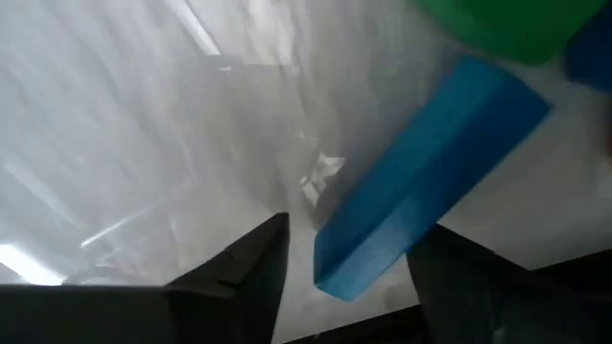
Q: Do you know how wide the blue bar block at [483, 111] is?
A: 2.4 centimeters
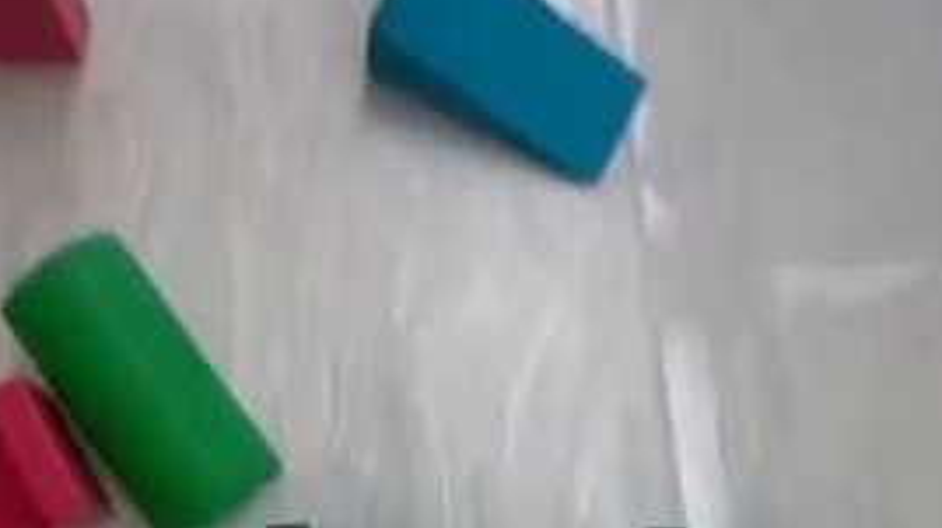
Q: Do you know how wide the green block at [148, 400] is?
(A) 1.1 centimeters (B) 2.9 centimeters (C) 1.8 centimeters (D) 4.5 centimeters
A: B
